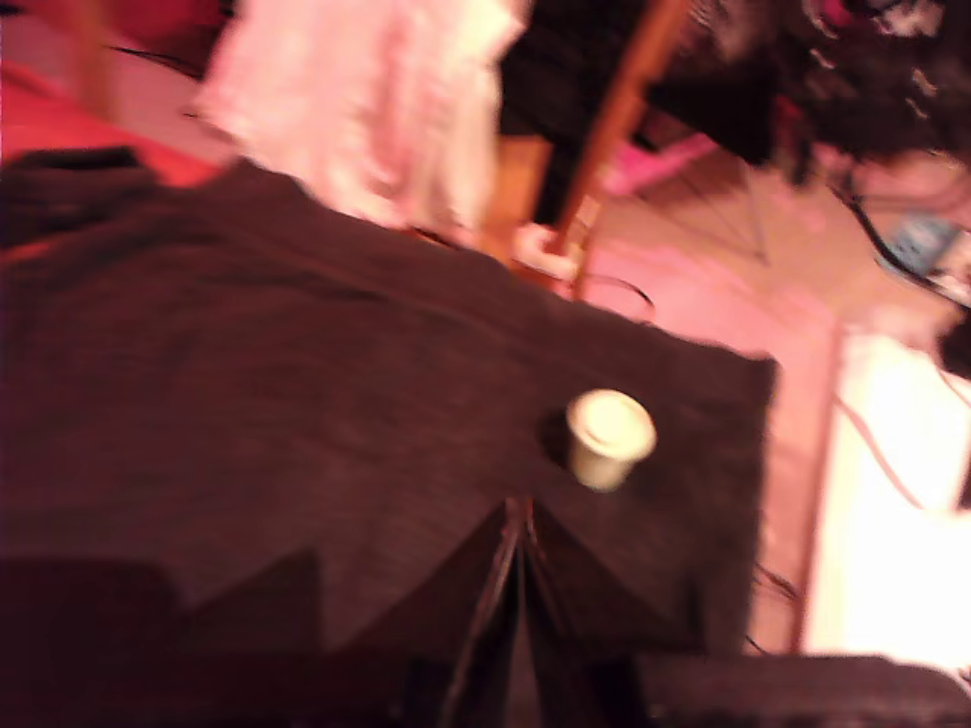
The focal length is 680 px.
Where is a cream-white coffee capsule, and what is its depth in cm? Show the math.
Position in the image: (607, 439)
Edge pixels: (571, 467), (636, 402)
Size in the image = √((636 - 571)² + (467 - 402)²) = 92 px
Physical size ≈ 4.5 cm
Distance = focal length · physical size / size in the image = 680 · 4.5 / 92 = 33.3 cm
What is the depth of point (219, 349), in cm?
37.2
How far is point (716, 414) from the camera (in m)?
0.369
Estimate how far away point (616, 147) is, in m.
0.841
